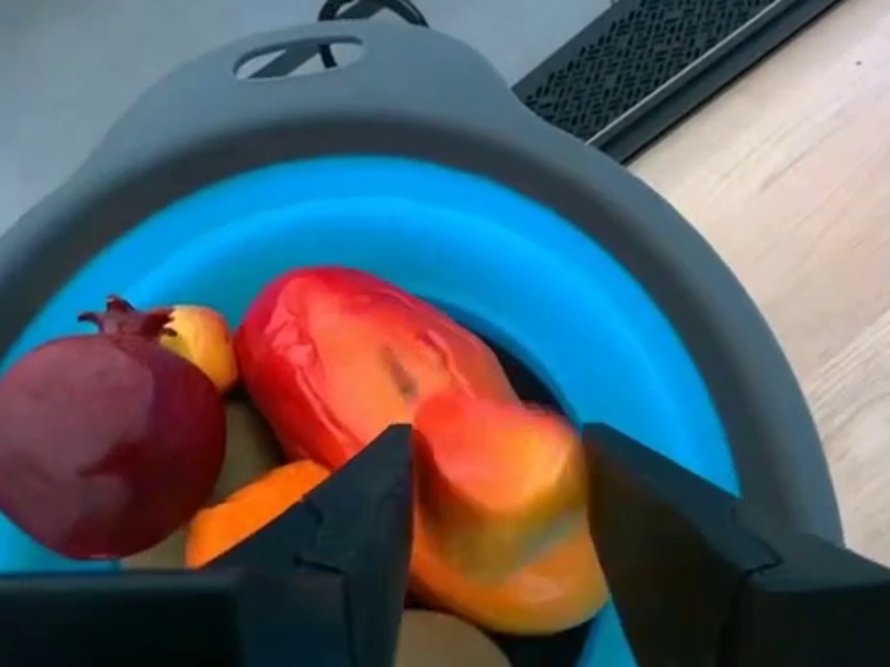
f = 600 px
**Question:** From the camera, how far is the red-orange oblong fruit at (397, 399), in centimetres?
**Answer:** approx. 13.5 centimetres

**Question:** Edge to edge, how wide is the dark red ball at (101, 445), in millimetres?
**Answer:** approx. 46 millimetres

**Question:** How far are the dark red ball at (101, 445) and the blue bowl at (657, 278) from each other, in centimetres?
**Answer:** approx. 11.5 centimetres

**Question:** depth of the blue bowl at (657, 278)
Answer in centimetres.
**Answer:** approx. 12.4 centimetres

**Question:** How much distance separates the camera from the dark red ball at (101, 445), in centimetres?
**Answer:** approx. 11.4 centimetres

